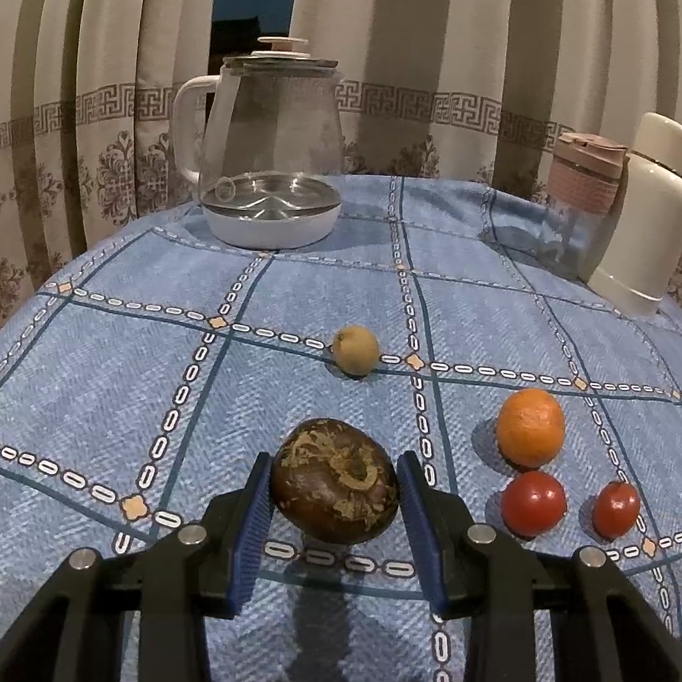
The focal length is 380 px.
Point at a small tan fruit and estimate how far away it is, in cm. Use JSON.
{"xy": [356, 349], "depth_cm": 21.0}
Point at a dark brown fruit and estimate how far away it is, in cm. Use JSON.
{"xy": [335, 485], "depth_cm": 10.6}
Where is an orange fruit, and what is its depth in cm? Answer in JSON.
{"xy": [530, 430], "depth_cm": 16.2}
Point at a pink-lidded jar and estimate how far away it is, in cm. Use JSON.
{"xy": [585, 171], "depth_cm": 30.0}
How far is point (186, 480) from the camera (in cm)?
15.1
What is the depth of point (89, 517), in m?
0.125
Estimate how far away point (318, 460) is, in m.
0.111
